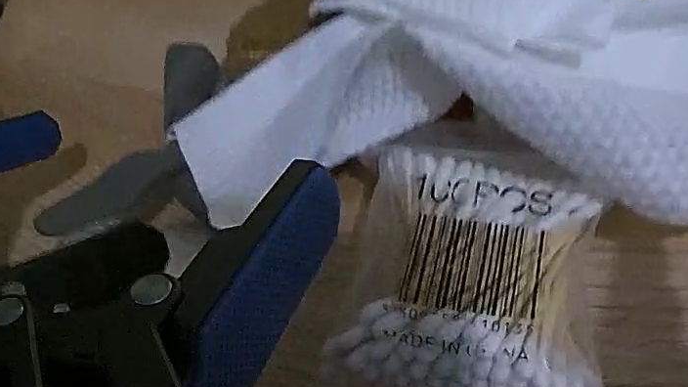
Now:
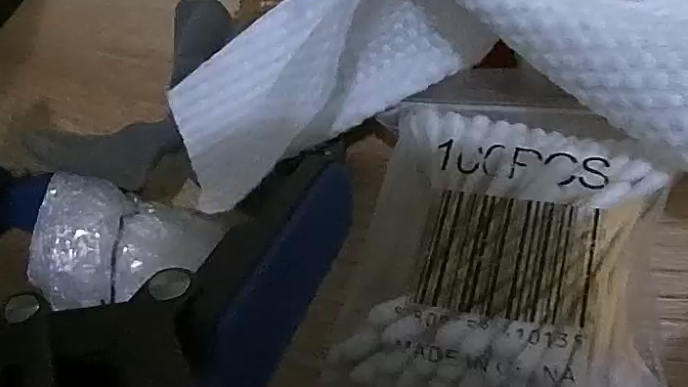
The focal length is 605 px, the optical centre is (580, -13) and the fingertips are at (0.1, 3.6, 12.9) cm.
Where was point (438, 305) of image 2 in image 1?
[419, 303]
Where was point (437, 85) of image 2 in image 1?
[409, 131]
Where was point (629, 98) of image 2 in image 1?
[571, 141]
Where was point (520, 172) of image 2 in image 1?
[481, 201]
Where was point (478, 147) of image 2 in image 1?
[447, 181]
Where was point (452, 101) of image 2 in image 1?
[423, 144]
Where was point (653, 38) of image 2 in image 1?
[589, 96]
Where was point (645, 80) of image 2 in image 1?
[583, 128]
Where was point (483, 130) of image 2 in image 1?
[450, 168]
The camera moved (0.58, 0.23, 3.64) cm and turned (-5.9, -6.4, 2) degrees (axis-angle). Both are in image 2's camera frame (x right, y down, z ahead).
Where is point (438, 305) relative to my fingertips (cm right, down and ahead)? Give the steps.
In image 1: (419, 303)
Lens distortion: too large to triangulate
Depth by eye ≈ 10.4 cm
Right of the camera ≈ -2.8 cm
Down from the camera ≈ 6.2 cm
From the fingertips = (right, down, depth) - fingertips = (-2.8, 6.2, 10.4) - (0.1, 3.6, 12.9) = (-2.9, 2.6, -2.5) cm
Between the fingers? no
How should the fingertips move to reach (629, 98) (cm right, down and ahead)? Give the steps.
In image 1: (571, 141)
Lens distortion: too large to triangulate
Depth by eye ≈ 11.8 cm
Right of the camera = (x - centre x) * depth / focal length = (629 - 580) * 11.8 / 605 = 1.0 cm
Down from the camera = (y - centre y) * depth / focal length = (98 - (-13)) * 11.8 / 605 = 2.2 cm
From the fingertips = (right, down, depth) - fingertips = (1.0, 2.2, 11.8) - (0.1, 3.6, 12.9) = (0.9, -1.4, -1.1) cm
Between the fingers? maybe
